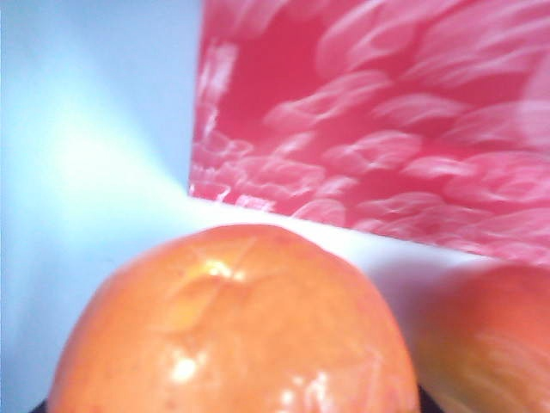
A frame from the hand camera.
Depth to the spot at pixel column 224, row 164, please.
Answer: About 117 millimeters.
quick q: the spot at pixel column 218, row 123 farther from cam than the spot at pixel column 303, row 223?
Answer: Nope.
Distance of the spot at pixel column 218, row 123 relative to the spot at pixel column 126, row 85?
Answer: About 73 millimeters.
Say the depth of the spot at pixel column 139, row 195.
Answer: About 143 millimeters.
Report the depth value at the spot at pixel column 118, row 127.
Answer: About 145 millimeters.
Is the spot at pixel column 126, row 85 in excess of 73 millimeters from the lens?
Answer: Yep.
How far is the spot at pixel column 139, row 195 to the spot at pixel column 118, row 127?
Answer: About 27 millimeters.
